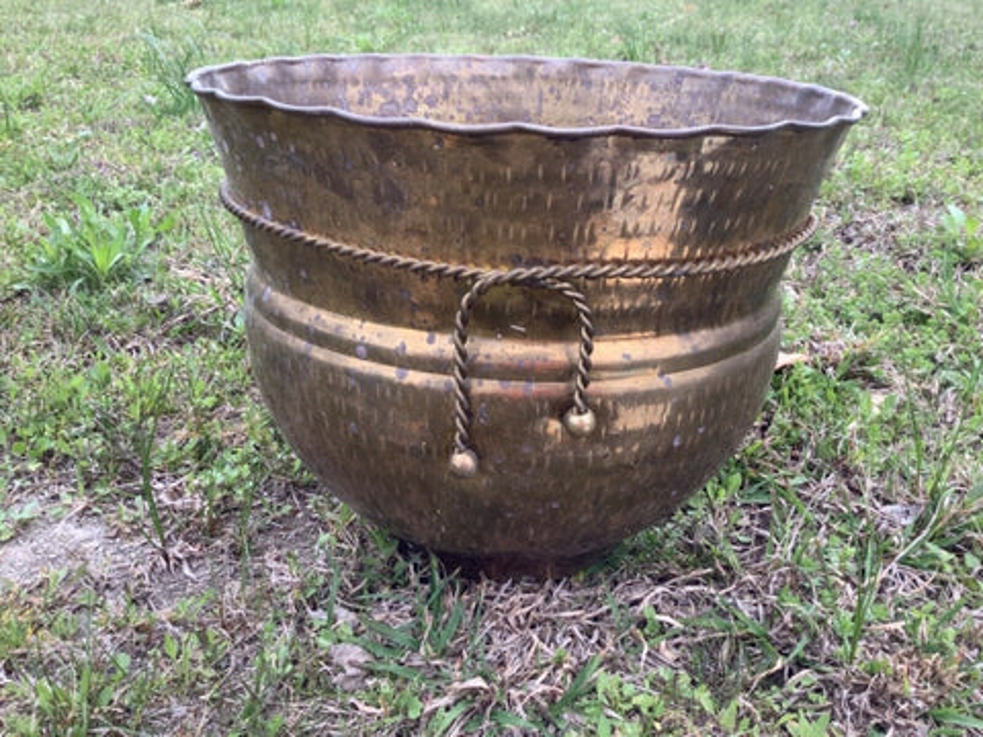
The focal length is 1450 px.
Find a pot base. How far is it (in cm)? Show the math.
Pixel: (510, 564)
Endpoints: (400, 549), (609, 553)
Apparent size = sqrt((609 - 400)^2 + (553 - 549)^2) = 209 px
Physical size: about 12.1 cm
Distance from the camera = focal length * physical size / apparent size = 1450 * 12.1 / 209 = 83.9 cm
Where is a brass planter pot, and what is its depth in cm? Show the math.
Pixel: (515, 283)
Endpoints: (250, 277), (779, 295)
Apparent size = sqrt((779 - 250)^2 + (295 - 277)^2) = 529 px
Physical size: about 25.3 cm
Distance from the camera = focal length * physical size / apparent size = 1450 * 25.3 / 529 = 69.3 cm
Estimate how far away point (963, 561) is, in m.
0.901
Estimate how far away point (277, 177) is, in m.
0.688
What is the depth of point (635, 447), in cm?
71.1
